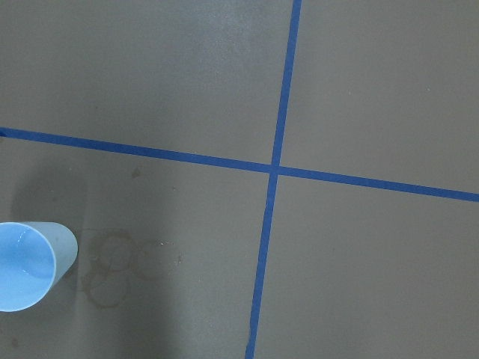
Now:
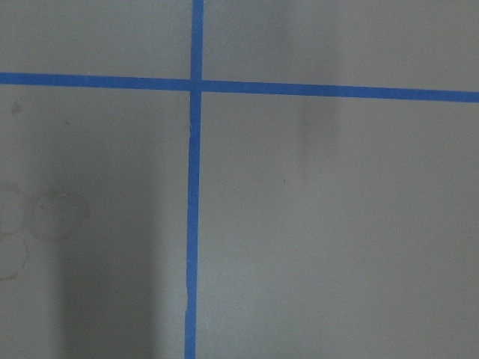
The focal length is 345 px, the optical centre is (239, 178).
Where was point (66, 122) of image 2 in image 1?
[173, 187]
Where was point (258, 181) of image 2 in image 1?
[313, 247]
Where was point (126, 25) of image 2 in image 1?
[227, 119]
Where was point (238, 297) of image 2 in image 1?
[288, 337]
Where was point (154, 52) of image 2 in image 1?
[246, 141]
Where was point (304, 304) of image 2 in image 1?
[339, 348]
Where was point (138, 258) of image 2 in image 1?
[214, 299]
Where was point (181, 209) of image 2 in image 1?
[252, 264]
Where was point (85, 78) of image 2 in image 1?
[192, 155]
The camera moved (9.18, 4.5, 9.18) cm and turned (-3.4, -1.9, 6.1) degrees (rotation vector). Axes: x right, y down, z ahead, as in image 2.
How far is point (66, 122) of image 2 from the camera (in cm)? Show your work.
Same point in image 1: (173, 187)
Lens distortion: small
Without the rotation = (173, 187) rotated by (3.4, 1.9, -6.1) degrees = (185, 173)
Shift in x = 185 - 66 = 119 px
Pixels from centre = 185 - 239 = -54 px
Depth = (focal length * move right - pixels from centre * move ahead) / shift = (345 * 9.18 - (-54) * 9.18) / 119 = (3167.1 - (-495.72)) / 119 = 3662.82 / 119 = 30.8 cm
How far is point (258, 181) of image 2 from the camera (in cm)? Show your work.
Same point in image 1: (313, 247)
Lens distortion: small
Without the rotation = (313, 247) rotated by (3.4, 1.9, -6.1) degrees = (330, 218)
Shift in x = 330 - 258 = 72 px
Pixels from centre = 330 - 239 = 91 px
Depth = (focal length * move right - pixels from centre * move ahead) / shift = (345 * 9.18 - 91 * 9.18) / 72 = (3167.1 - 835.38) / 72 = 2331.72 / 72 = 32.4 cm
